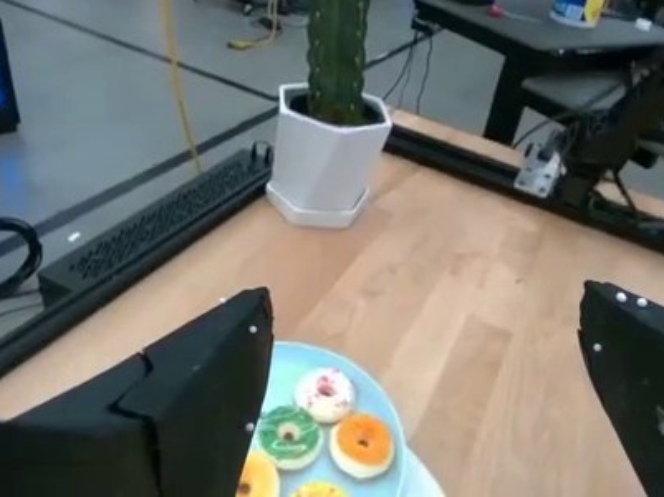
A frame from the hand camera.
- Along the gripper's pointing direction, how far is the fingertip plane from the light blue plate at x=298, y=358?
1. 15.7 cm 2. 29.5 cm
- 2. 29.5 cm
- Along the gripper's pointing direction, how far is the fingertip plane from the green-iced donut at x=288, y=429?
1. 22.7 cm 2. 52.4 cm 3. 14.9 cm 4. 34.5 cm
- 1. 22.7 cm
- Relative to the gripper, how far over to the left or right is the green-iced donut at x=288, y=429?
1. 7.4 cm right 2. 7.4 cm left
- 2. 7.4 cm left
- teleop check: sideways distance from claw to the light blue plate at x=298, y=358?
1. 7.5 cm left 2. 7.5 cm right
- 1. 7.5 cm left
